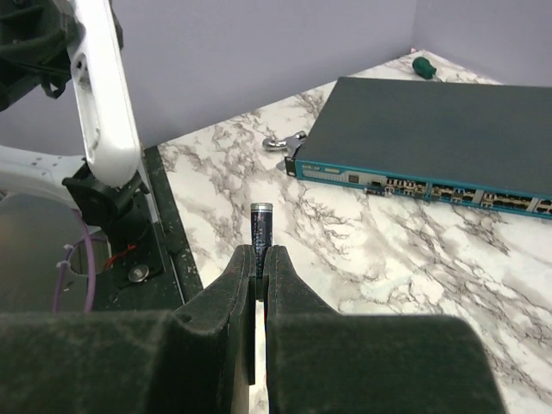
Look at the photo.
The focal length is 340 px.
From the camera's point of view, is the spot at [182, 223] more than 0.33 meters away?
yes
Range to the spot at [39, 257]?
0.551 meters
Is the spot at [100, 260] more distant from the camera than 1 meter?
no
